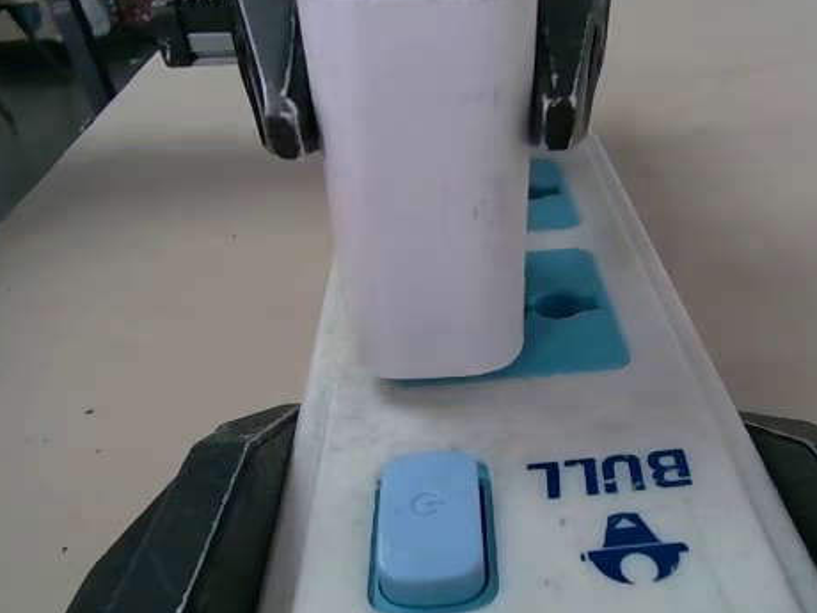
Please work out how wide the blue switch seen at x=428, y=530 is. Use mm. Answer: It's about 12 millimetres across.
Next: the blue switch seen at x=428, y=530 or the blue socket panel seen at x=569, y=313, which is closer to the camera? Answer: It's the blue switch.
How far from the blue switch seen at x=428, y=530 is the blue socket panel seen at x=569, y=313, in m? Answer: Around 0.048 metres.
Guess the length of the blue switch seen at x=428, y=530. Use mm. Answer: close to 17 millimetres
